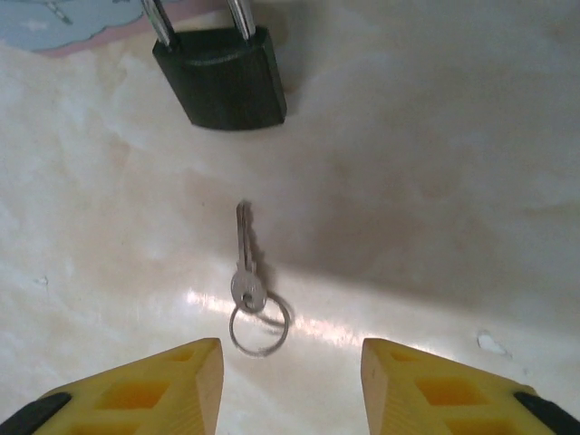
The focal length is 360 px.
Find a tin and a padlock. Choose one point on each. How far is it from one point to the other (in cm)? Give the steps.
Tin: pixel (54, 22), depth ≈ 10.5 cm
Padlock: pixel (222, 81), depth ≈ 9.4 cm
Difference in the image plane ≈ 5.7 cm
Depth difference = 10.5 − 9.4 = 1.1 cm
Distance = √(difference in the image plane² + depth difference²) = √(5.7² + 1.1²) = 5.8 cm
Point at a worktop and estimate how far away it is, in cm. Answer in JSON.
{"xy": [435, 136], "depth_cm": 10.7}
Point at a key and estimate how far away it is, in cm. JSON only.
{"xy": [243, 263], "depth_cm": 13.0}
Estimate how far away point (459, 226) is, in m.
0.11
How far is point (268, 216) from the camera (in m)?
0.12
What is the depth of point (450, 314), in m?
0.12
